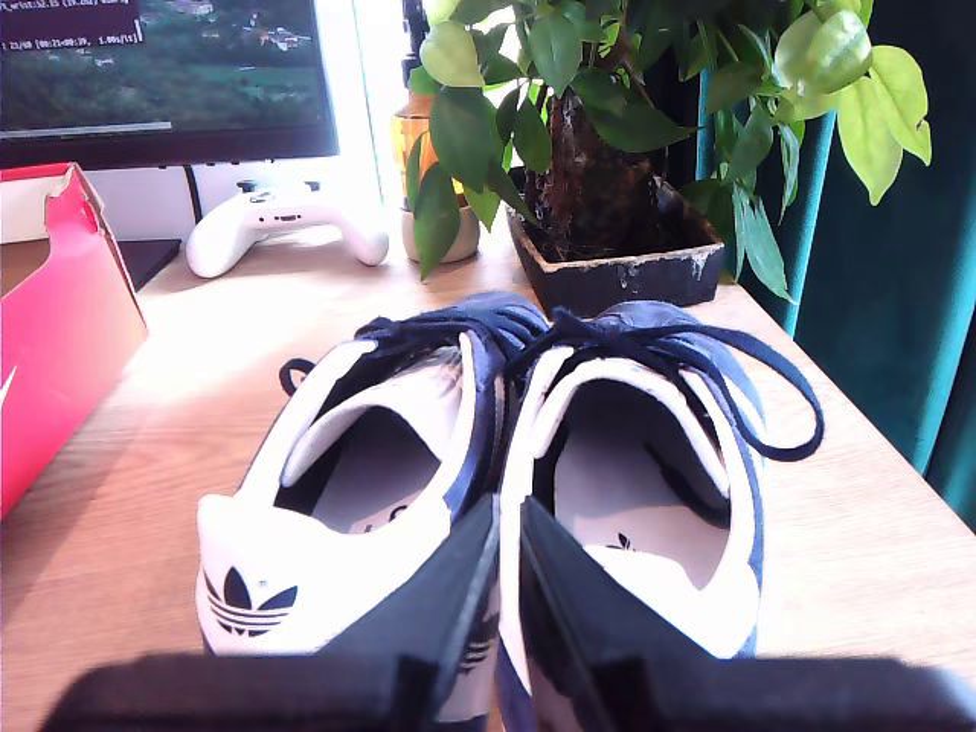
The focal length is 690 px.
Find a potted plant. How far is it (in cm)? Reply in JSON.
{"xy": [781, 61], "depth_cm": 36.9}
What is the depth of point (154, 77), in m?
0.406
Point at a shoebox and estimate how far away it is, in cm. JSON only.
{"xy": [72, 327], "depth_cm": 36.6}
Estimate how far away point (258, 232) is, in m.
0.581
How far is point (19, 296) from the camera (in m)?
0.321
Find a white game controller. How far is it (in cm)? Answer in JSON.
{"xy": [255, 214], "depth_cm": 56.6}
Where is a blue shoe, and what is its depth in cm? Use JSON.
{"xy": [626, 392], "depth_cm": 23.3}
